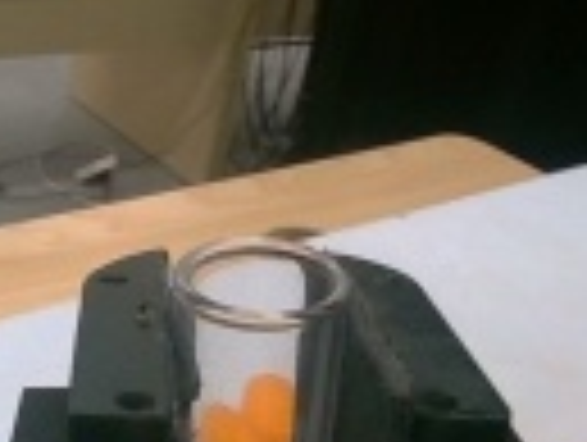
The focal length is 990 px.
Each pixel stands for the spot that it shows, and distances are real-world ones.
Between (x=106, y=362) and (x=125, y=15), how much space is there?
1848mm

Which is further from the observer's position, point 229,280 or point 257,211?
point 257,211

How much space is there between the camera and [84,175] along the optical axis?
6.850ft

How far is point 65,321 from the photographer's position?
1.356 ft

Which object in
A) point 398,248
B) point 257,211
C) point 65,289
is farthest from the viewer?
point 257,211

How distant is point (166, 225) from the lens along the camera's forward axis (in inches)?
21.89

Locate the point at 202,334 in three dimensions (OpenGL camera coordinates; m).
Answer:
(-0.008, -0.010, -0.085)

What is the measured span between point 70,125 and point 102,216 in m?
1.84

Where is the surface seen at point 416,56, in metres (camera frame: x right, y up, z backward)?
(0.179, 0.245, -1.584)

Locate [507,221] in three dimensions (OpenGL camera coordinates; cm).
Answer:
(12.1, -0.2, -60.4)

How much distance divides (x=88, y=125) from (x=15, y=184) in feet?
1.28

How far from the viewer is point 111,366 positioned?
84 millimetres

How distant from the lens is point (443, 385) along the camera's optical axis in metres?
0.08

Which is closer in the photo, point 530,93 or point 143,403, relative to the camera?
point 143,403

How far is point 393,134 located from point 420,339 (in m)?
1.56

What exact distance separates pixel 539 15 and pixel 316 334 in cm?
146.5

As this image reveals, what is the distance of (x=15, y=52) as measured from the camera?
175.0 centimetres

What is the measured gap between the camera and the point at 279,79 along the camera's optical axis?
2.05 m

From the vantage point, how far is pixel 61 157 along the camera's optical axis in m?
2.15

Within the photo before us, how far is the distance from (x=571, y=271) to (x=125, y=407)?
1.675 ft

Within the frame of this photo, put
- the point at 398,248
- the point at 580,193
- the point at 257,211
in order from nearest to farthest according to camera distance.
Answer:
the point at 398,248 → the point at 257,211 → the point at 580,193

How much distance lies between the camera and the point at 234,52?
199.8cm

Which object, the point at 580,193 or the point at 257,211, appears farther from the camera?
the point at 580,193
